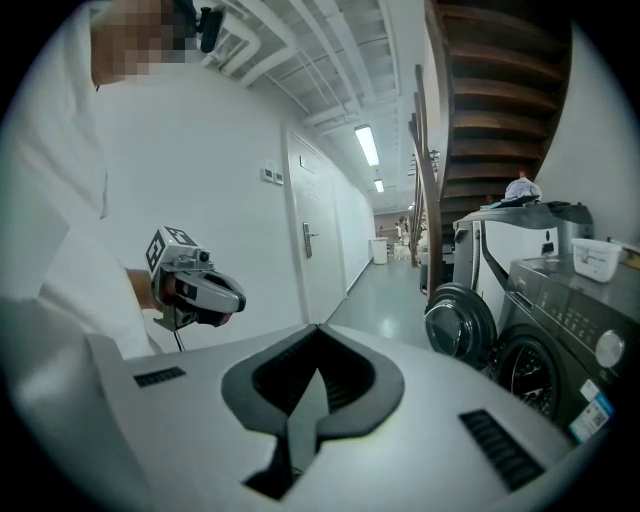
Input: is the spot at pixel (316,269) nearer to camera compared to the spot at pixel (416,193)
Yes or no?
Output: yes
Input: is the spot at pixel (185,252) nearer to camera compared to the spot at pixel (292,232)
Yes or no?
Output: yes
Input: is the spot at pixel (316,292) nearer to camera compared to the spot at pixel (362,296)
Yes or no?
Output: yes
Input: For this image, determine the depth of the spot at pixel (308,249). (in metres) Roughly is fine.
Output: 1.4 metres
